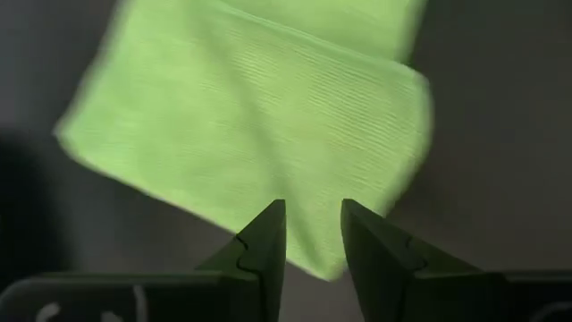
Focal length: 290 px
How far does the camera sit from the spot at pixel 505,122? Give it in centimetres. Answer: 15.7
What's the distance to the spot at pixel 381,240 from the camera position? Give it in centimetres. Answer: 7.2
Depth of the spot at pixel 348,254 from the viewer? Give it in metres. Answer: 0.096
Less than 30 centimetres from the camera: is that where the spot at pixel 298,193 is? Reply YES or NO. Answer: YES
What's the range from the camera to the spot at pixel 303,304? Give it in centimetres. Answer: 17.6
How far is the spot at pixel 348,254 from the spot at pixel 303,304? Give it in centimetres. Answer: 9.8
